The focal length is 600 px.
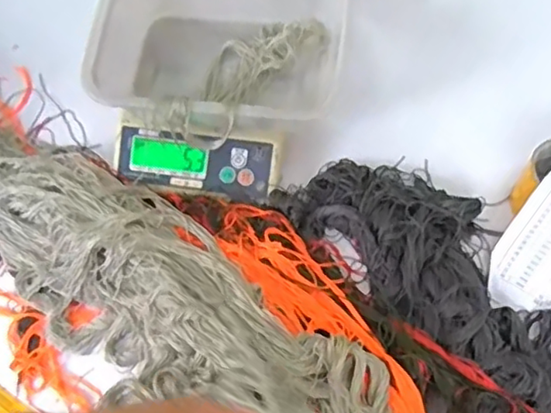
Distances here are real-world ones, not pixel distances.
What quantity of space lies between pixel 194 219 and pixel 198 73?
0.634 ft

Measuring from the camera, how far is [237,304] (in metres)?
0.62

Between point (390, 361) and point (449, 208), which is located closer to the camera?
point (390, 361)

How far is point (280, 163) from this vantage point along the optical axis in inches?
28.70

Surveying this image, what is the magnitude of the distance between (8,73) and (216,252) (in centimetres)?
42.6

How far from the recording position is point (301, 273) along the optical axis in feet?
2.18

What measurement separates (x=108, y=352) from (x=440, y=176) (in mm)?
450

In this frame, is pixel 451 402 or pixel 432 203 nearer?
pixel 451 402

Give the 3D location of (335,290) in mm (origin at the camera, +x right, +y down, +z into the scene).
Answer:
(67, 95, 656)

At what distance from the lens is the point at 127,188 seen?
707mm

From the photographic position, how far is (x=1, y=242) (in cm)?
71.8

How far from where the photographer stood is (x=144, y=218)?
67.4 cm

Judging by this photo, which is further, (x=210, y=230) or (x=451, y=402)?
(x=210, y=230)

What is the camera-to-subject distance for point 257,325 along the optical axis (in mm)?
610

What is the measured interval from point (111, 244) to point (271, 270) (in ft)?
0.58

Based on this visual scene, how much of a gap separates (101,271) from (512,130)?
53.4 cm

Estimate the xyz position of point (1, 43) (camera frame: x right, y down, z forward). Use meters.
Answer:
(-0.381, -0.222, 0.887)

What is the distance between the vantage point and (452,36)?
2.802 ft

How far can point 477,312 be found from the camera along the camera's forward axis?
62.3cm

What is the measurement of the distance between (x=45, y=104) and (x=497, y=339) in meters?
0.64

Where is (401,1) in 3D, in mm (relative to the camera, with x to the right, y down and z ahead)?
(175, -279, 875)
